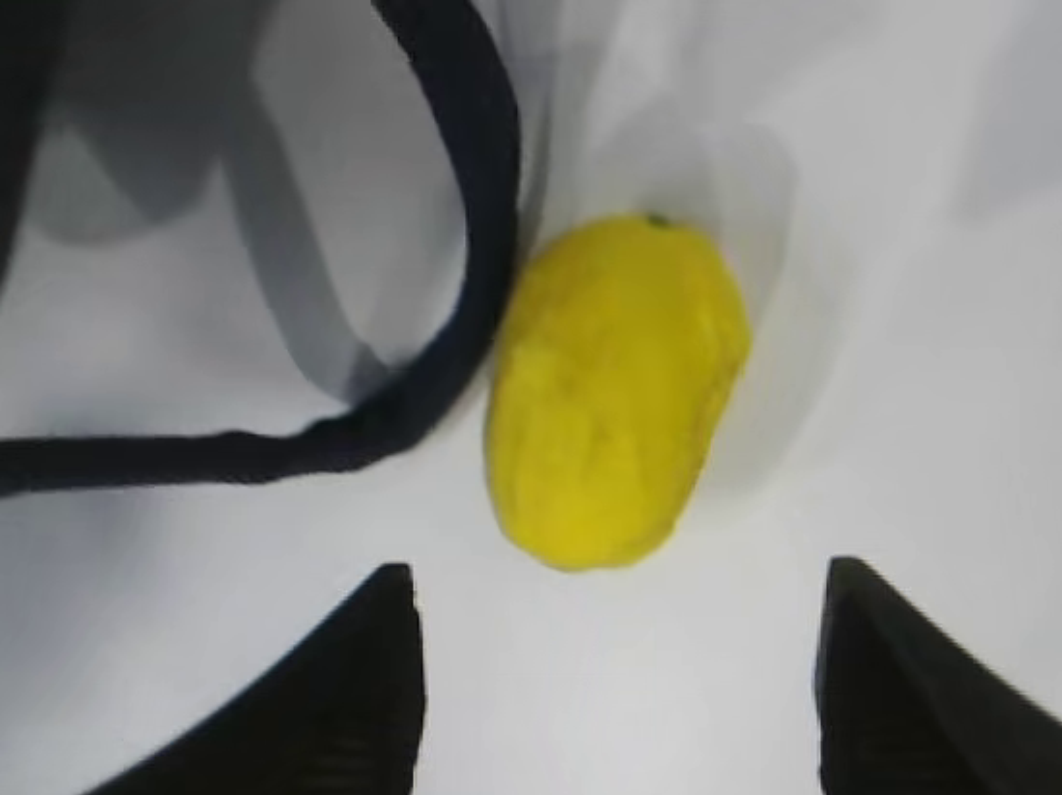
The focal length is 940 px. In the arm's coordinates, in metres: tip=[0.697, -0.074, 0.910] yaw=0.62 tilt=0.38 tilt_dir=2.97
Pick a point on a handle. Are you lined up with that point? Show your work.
Handle: at (493, 213)
Spot straight below the gripper: (730, 460)
Offset right in the image: about -0.059 m
Offset up in the image: about 0.060 m
Image right, in the arm's axes = (cos(yaw), sin(yaw)) = (cos(0.62), sin(0.62)) = (0.814, 0.581)
Image up, in the arm's axes = (-sin(yaw), cos(yaw)) = (-0.581, 0.814)
Move = offset right * image right + offset up * image up = -0.059 * (0.814, 0.581) + 0.060 * (-0.581, 0.814) = (-0.083, 0.015) m
Target = tip + move = (0.697, -0.074) + (-0.083, 0.015) = (0.614, -0.059) m
Length of the move = sqrt((-0.083)^2 + 0.015^2) = 0.084 m
Lined up (within 0.02 m)? 0.084 >= 0.02, so no
